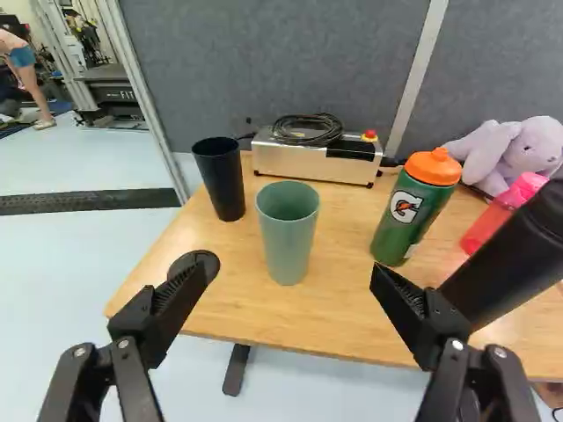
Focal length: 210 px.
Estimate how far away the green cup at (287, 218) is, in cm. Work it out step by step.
Actual span ≈ 17.6 cm
Opposite edges: (287, 181), (287, 285)
Apparent span = 285 - 181 = 104 px
Depth = focal length × actual span / apparent span = 210 × 17.6 / 104 = 35.5 cm
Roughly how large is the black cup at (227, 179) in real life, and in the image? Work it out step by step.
Actual span ≈ 17.6 cm
Opposite edges: (211, 138), (241, 216)
Apparent span = √((241 - 211)² + (216 - 138)²) = 84 px
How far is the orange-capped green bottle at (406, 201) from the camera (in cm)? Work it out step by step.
Actual span ≈ 7.0 cm
Opposite edges: (392, 193), (434, 218)
Apparent span = √((434 - 392)² + (218 - 193)²) = 49 px
Depth = focal length × actual span / apparent span = 210 × 7.0 / 49 = 30.0 cm
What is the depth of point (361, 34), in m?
0.537
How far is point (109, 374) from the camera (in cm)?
10.0
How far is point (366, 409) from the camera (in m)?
0.753
